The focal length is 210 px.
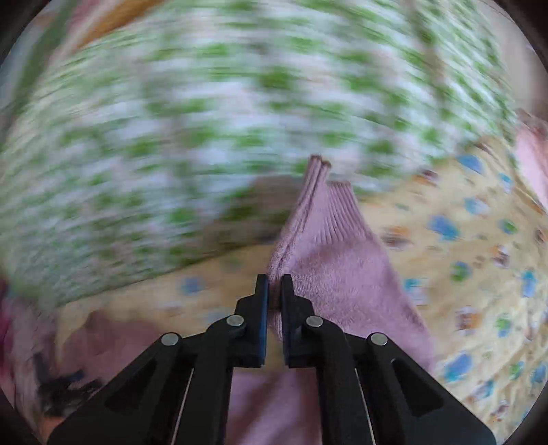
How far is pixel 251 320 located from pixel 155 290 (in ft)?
0.86

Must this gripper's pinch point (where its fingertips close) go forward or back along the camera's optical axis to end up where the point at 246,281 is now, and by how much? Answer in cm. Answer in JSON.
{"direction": "forward", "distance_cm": 10.4}

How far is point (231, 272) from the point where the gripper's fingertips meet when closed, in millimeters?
128

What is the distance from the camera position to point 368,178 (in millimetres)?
212

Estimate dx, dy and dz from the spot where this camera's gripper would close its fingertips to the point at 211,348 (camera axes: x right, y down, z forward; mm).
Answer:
(-23, 9, -63)

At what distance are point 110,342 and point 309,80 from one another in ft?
1.46

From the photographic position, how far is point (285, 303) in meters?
0.10

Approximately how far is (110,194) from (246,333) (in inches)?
9.16

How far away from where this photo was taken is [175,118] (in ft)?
0.54

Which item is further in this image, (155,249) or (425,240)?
(155,249)

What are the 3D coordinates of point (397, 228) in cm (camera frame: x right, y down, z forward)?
(13.4, 0.3, 19.6)

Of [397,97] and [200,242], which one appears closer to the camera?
[397,97]

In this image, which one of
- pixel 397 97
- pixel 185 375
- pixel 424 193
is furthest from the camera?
pixel 424 193

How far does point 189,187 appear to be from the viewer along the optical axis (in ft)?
0.69

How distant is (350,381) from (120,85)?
26.5 cm

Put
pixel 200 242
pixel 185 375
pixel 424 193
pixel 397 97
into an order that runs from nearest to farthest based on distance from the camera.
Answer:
pixel 185 375
pixel 397 97
pixel 424 193
pixel 200 242

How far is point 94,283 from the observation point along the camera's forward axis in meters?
0.31

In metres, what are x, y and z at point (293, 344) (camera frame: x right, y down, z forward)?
(0.008, 0.046, 0.073)

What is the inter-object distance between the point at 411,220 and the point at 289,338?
0.19 m

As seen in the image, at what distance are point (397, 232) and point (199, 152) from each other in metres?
0.22

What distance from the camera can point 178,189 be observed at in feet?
0.69

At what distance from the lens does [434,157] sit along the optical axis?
0.19 meters

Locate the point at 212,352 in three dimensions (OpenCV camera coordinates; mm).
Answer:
(-21, 46, 64)

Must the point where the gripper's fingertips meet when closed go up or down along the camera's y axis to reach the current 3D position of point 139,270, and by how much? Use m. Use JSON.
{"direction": "down", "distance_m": 0.039}

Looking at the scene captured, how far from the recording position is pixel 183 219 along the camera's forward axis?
9.34 inches

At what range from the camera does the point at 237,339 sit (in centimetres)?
7.6

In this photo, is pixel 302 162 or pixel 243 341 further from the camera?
pixel 302 162
